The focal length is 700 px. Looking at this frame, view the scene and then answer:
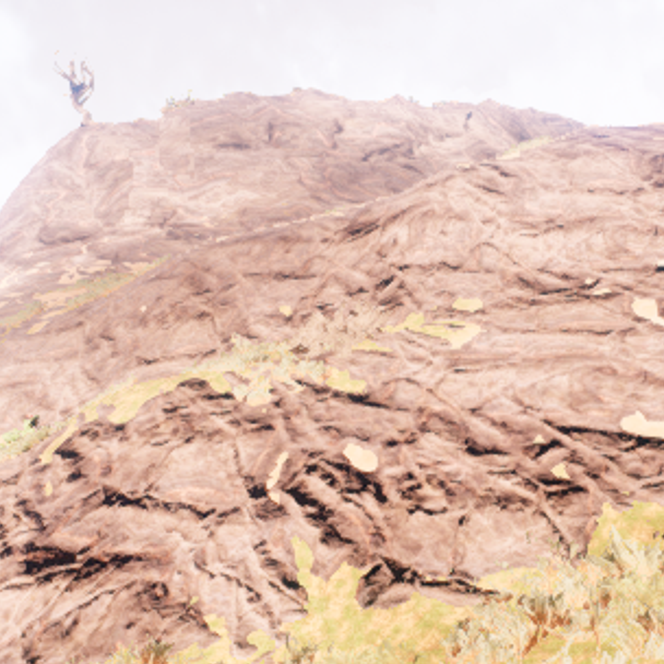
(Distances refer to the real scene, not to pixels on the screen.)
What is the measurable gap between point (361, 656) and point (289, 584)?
1474 millimetres

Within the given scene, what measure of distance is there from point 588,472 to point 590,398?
1.01 m

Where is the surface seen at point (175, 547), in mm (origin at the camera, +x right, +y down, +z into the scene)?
(-1222, 1756, 6163)

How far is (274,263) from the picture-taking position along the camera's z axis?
12311 mm

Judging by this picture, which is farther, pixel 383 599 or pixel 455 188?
pixel 455 188

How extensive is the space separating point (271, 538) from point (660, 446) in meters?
3.26

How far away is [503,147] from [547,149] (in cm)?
2951

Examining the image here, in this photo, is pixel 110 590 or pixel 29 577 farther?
pixel 29 577

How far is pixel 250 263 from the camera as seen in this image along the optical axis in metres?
12.6

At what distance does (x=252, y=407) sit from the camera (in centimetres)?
761

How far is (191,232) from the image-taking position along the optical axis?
1042 inches

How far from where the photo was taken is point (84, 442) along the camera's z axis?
26.8ft

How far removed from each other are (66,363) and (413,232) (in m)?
6.08

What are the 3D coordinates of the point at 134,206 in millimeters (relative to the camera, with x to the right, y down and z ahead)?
(-7845, -5247, 30626)

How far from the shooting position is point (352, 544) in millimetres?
5562

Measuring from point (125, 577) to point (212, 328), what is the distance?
5.69m

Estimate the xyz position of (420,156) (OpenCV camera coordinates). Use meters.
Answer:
(4.55, -8.89, 34.63)

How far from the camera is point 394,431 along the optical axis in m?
6.66

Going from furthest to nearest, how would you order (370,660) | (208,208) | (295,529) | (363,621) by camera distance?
1. (208,208)
2. (295,529)
3. (363,621)
4. (370,660)

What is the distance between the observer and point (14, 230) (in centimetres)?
3258

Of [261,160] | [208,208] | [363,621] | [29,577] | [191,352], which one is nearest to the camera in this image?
[363,621]

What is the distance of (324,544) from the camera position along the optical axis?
5.67 metres

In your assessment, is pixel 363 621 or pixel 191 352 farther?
pixel 191 352
